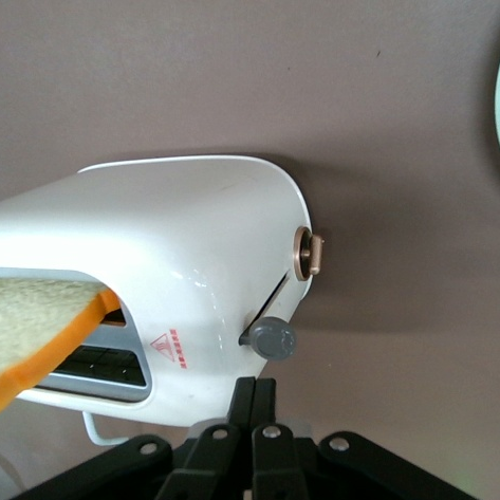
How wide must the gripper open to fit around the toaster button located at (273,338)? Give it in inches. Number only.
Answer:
0.9
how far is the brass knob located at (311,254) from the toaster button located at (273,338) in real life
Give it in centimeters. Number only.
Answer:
10.4
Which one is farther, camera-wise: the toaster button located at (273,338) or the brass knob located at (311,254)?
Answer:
brass knob
